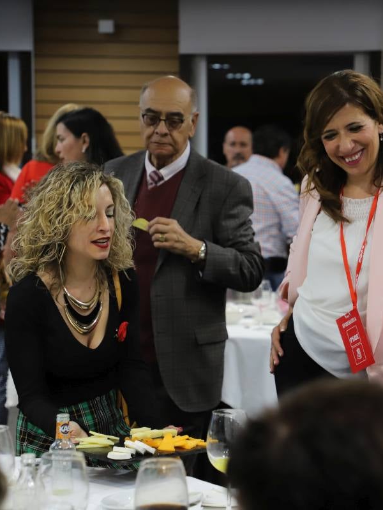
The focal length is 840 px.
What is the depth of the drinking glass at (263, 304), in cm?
450.4
